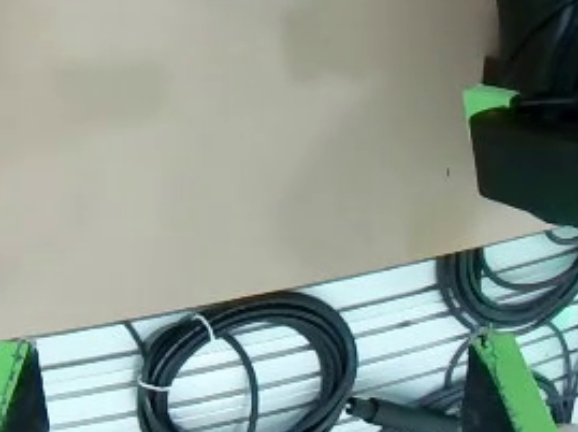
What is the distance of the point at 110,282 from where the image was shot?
38.6 centimetres

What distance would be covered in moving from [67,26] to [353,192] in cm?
17.0

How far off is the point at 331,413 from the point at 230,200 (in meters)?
0.314

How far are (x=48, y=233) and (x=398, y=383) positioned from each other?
40.3cm

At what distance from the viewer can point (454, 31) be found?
0.386 m

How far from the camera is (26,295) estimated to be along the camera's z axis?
37.5 cm

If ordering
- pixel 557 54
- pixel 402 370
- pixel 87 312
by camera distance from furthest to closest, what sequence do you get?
pixel 402 370 > pixel 87 312 > pixel 557 54

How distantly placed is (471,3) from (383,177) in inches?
4.03

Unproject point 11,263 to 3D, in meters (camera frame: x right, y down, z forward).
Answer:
(-0.136, 0.025, 0.365)

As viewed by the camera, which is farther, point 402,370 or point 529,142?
point 402,370

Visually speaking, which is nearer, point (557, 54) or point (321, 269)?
point (557, 54)

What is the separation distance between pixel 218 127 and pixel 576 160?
188 millimetres

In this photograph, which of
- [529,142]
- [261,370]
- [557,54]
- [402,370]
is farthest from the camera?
[402,370]

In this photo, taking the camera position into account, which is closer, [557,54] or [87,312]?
[557,54]

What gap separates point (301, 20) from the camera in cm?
35.9

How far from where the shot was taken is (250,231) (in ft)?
1.305

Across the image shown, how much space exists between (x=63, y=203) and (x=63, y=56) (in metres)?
0.072

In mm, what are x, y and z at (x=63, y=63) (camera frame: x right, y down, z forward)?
(-101, -68, 332)

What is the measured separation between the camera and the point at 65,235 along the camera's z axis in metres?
0.368

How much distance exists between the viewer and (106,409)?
0.588m

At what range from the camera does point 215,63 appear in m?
0.355

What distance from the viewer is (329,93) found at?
14.92 inches

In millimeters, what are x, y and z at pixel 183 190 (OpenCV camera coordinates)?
(-51, -12, 376)
